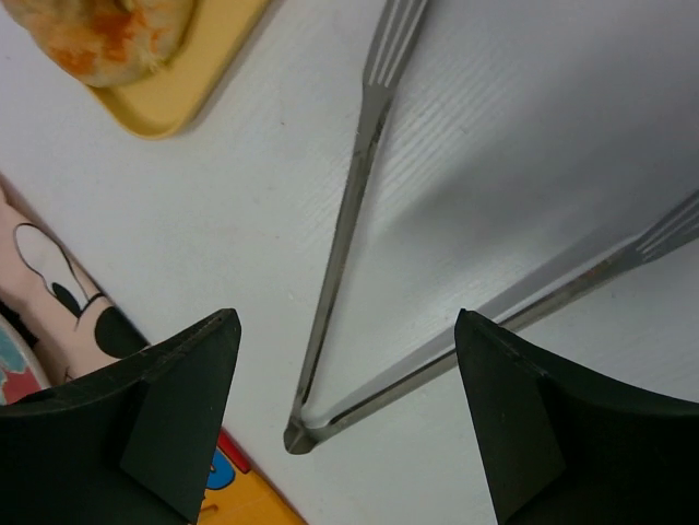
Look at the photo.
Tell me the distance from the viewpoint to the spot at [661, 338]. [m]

around 0.193 m

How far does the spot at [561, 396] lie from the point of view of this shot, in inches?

around 2.9 in

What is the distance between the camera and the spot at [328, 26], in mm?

around 201 mm

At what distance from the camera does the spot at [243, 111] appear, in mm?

around 231 mm

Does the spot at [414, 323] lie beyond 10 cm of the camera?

yes

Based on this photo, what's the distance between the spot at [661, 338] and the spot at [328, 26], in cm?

around 21.0 cm

